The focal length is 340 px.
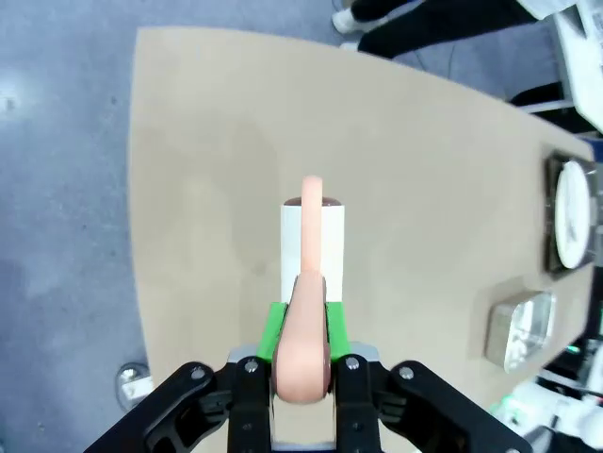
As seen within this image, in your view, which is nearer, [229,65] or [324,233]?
[324,233]

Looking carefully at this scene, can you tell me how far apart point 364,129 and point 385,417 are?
0.337 metres

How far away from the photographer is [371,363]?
118mm

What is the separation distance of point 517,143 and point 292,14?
1047 mm

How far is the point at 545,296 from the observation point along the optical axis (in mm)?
525

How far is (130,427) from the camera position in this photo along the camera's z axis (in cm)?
8.0

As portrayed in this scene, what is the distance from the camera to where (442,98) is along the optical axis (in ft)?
1.457

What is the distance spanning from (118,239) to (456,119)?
0.968 meters

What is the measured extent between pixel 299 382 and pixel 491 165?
0.527 meters

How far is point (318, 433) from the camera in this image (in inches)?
15.26

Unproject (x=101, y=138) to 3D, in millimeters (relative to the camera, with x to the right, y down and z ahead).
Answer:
(-620, -290, 915)

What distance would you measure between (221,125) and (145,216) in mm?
113

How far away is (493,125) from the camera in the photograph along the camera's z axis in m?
0.504

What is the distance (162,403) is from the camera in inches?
3.62

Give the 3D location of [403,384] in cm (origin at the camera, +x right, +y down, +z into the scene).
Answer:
(3.4, 5.1, 10.3)

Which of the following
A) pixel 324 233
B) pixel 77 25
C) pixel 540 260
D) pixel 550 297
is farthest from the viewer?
pixel 77 25

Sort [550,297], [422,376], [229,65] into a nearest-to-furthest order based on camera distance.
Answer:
1. [422,376]
2. [229,65]
3. [550,297]

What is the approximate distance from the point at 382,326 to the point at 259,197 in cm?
22.5

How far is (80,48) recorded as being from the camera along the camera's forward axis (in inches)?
33.23

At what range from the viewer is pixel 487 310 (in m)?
0.517

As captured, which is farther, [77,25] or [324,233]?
[77,25]

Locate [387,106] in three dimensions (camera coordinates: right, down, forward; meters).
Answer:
(0.109, -0.157, 0.400)

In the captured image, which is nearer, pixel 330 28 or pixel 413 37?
pixel 413 37
